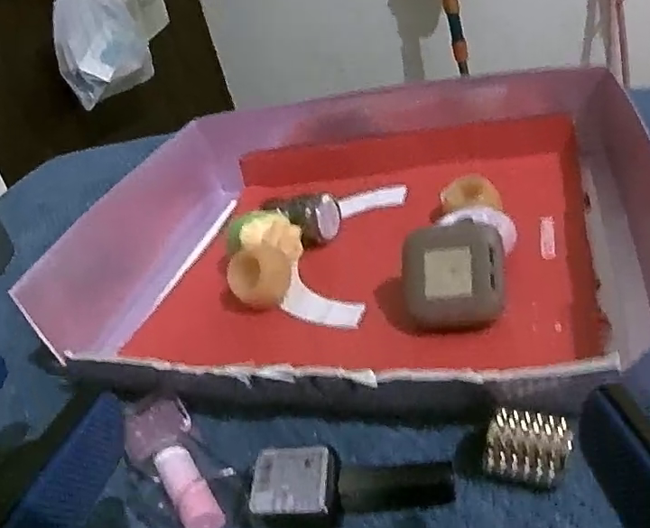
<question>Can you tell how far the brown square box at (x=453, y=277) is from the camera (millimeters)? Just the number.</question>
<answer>250</answer>
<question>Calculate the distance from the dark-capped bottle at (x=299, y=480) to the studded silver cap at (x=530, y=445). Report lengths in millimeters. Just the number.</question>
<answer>84</answer>
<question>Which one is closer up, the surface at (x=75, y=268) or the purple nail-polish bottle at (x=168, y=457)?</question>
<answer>purple nail-polish bottle at (x=168, y=457)</answer>
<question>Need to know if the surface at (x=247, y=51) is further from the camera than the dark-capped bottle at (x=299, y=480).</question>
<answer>yes</answer>
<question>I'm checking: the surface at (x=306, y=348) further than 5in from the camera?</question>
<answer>yes</answer>
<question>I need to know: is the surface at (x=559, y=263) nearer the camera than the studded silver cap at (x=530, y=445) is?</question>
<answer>no</answer>
